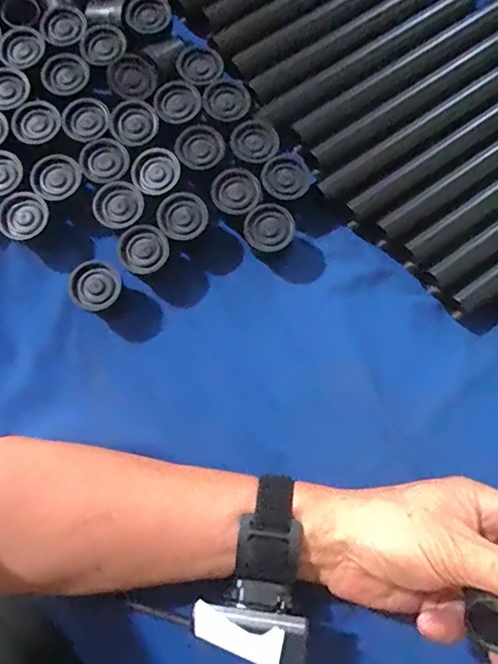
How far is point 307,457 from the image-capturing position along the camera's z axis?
0.35m

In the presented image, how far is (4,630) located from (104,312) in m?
0.27

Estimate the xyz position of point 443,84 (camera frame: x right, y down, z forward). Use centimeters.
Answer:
(15.7, -20.0, 38.8)

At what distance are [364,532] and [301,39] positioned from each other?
36.6cm

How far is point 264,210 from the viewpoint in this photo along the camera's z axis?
34.8 cm

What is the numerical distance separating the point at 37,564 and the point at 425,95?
421 millimetres

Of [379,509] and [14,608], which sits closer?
[379,509]

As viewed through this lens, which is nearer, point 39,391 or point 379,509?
point 379,509

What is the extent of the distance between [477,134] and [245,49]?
195 millimetres

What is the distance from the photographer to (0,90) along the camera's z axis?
1.169 feet

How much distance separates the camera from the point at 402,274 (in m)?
0.37

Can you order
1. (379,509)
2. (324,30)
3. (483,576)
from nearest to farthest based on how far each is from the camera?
(483,576)
(379,509)
(324,30)

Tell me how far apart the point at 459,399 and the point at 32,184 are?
33.6 cm

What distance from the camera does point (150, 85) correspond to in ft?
1.20

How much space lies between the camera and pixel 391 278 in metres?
0.37

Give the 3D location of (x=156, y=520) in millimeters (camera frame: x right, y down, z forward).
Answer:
(-52, 105, 279)

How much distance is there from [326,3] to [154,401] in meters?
0.35

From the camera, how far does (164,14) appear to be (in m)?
0.38

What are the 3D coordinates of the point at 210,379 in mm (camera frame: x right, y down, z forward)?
(-28, 35, 366)

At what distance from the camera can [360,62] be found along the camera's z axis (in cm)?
38.6

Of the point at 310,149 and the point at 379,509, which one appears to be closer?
the point at 379,509

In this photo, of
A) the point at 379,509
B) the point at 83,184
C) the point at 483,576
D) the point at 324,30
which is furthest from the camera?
the point at 324,30

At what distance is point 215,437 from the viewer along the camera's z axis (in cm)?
36.4
